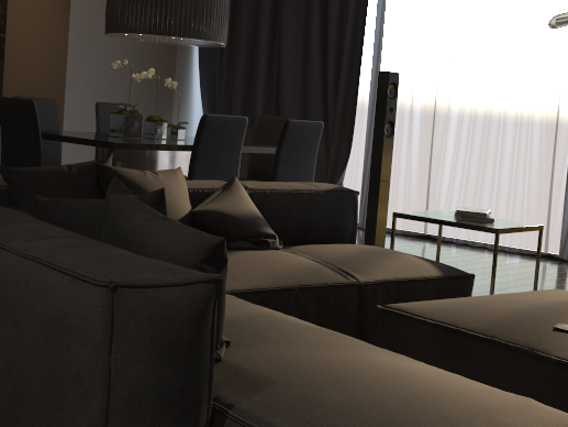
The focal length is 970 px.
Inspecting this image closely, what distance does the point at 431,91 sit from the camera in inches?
325

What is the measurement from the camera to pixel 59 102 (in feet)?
27.7

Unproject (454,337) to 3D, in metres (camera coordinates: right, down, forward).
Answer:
(0.54, 0.39, 3.08)

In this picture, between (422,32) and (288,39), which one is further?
(288,39)

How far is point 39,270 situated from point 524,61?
247 inches

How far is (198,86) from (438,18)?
8.84 ft

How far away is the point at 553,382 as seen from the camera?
109 inches

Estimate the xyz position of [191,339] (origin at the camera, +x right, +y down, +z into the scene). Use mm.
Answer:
(-187, 254, 1975)

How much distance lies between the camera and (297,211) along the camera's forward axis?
14.9 feet

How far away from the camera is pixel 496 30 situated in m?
7.89

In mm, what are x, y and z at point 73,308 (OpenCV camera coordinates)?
(-426, 191, 1979)

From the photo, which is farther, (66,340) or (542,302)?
(542,302)

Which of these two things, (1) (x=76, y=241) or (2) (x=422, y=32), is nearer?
(1) (x=76, y=241)

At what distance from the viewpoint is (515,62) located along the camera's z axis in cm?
777

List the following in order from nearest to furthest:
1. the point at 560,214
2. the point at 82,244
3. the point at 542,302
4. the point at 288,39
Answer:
the point at 82,244
the point at 542,302
the point at 560,214
the point at 288,39

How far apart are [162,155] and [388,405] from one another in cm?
449

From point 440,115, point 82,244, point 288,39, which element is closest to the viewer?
point 82,244

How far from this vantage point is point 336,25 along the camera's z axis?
337 inches

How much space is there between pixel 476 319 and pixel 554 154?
4801 millimetres

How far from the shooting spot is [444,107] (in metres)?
8.20

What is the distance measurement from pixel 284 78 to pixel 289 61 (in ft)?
0.56

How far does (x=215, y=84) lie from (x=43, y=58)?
5.77 feet

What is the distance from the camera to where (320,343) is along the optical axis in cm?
257
